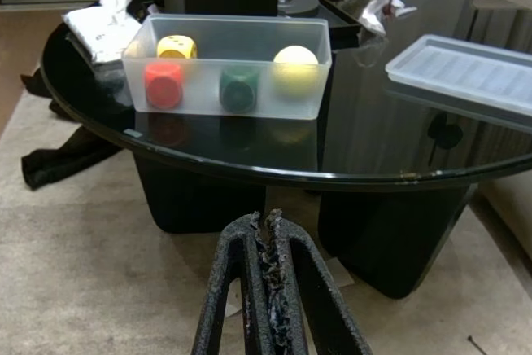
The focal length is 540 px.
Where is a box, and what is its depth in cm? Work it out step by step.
Location: (230, 82)
Edge pixels: (123, 62), (328, 70)
Size in the image = sqrt((328 - 123)^2 + (70 - 62)^2) = 205 px
Real size ≈ 24.9 cm
Depth = focal length * real size / size in the image = 540 * 24.9 / 205 = 65.6 cm
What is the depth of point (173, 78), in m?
0.662
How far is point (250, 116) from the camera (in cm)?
68.5
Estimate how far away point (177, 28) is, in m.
0.771
